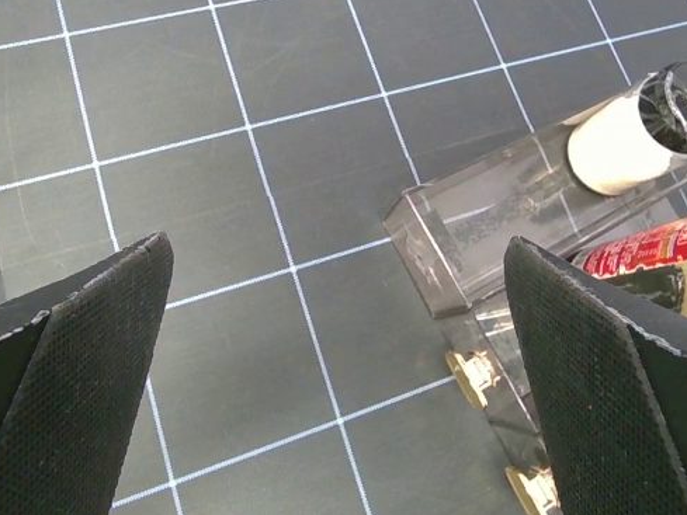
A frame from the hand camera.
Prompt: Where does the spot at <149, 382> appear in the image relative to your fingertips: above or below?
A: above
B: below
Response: B

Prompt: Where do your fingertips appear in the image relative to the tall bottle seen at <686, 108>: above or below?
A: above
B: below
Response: B

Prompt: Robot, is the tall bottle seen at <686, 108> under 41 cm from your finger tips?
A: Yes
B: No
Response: A

